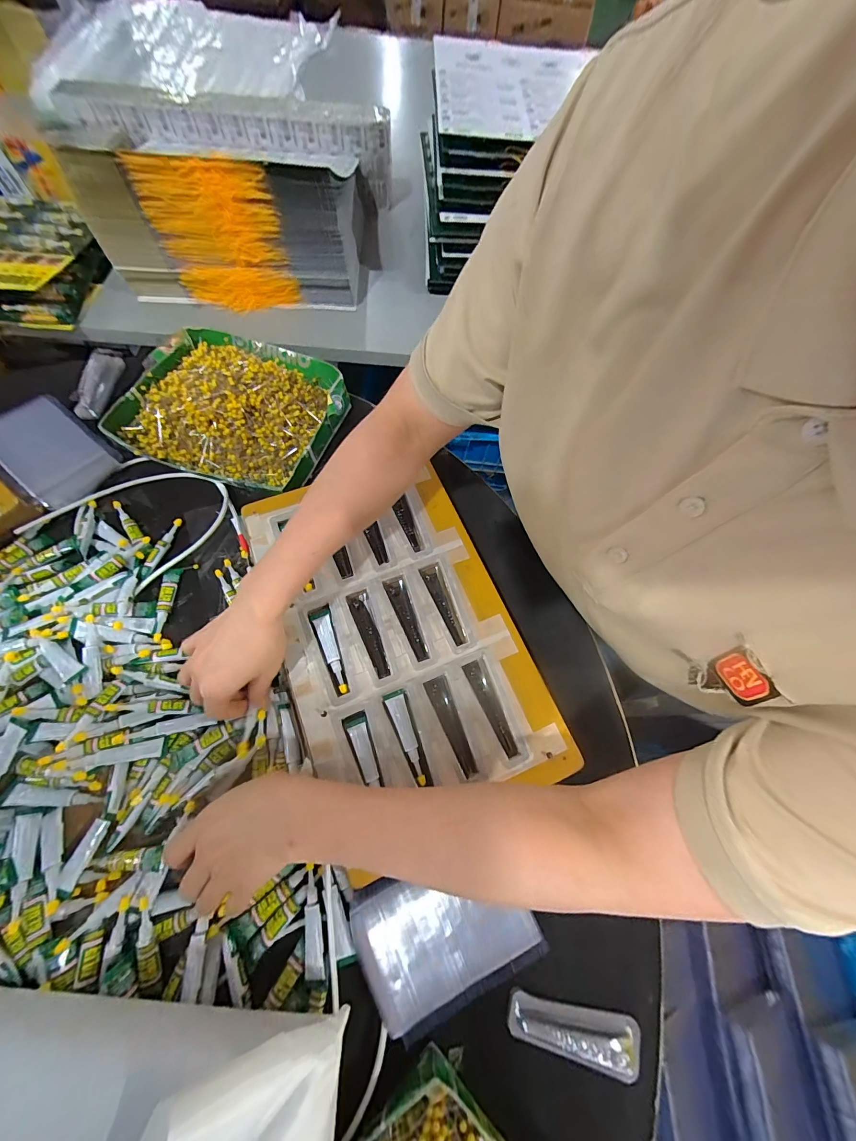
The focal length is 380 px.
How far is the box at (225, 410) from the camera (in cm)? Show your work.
Edge pixels: (136, 380), (333, 439)
Actual span ≈ 27.0 cm
Apparent span = √((333 - 136)² + (439 - 380)²) = 206 px
Distance = focal length · actual span / apparent span = 380 · 27.0 / 206 = 49.8 cm
